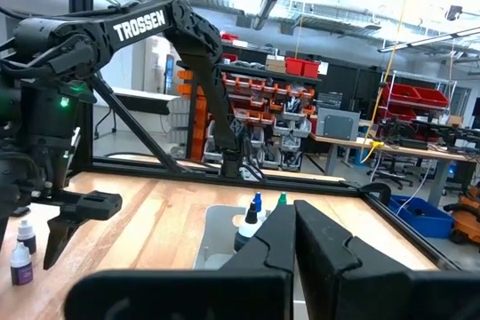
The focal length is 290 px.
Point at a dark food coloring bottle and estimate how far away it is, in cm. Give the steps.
Position in the image: (21, 267)
Opposite edges: (21, 242), (21, 284)
Size in the image = 284 - 242 = 42 px
Real size ≈ 4.8 cm
Depth = focal length * real size / size in the image = 290 * 4.8 / 42 = 33.1 cm
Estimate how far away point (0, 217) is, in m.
0.26
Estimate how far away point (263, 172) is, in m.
0.87
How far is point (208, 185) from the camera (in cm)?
72.6
